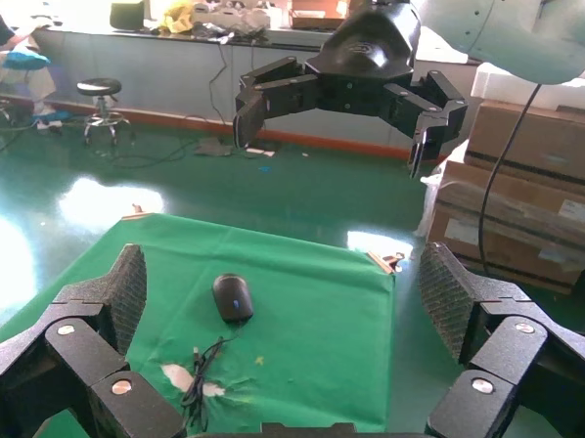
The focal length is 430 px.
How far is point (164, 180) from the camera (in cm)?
281.0
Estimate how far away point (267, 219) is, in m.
2.461
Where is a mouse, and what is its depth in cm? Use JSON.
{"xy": [232, 296], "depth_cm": 69.4}
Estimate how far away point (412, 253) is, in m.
2.229
